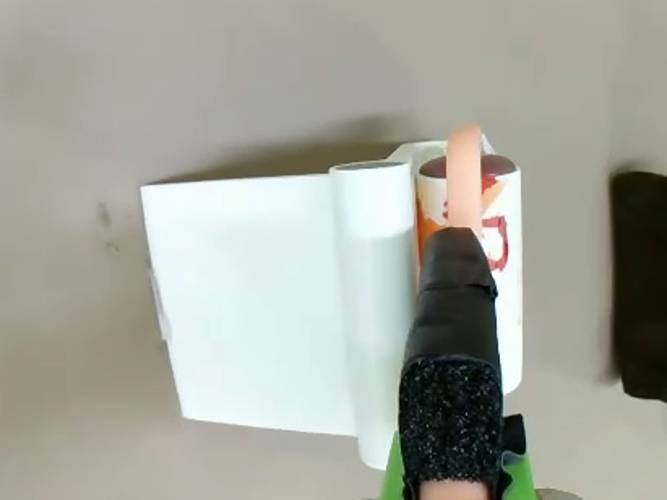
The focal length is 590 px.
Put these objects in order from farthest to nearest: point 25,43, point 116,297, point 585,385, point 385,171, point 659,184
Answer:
point 585,385, point 659,184, point 116,297, point 25,43, point 385,171

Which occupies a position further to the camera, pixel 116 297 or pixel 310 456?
pixel 310 456

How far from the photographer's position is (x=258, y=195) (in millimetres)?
209

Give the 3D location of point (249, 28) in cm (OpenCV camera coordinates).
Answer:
(-3.7, -9.3, 23.7)

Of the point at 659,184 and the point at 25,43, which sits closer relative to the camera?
the point at 25,43

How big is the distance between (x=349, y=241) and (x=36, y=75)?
13.8cm

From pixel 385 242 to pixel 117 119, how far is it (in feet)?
0.393

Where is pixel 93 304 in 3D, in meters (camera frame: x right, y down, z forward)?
(-0.098, 0.021, 0.227)

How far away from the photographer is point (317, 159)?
0.262m

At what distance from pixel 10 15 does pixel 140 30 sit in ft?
0.177

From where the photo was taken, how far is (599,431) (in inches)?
15.64

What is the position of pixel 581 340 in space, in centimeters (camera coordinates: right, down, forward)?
(16.6, 6.0, 36.8)

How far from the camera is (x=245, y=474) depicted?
0.270 m

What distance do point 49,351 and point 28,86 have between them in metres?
0.104

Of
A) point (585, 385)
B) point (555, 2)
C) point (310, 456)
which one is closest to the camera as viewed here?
point (310, 456)

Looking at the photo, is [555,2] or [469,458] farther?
[555,2]

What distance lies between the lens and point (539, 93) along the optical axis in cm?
31.6

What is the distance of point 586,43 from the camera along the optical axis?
328 millimetres

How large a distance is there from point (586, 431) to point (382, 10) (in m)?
0.322

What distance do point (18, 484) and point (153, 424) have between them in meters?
0.070

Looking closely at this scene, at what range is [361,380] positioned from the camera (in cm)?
19.7

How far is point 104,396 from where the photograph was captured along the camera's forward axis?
23.4cm

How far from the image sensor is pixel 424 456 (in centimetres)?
10.4
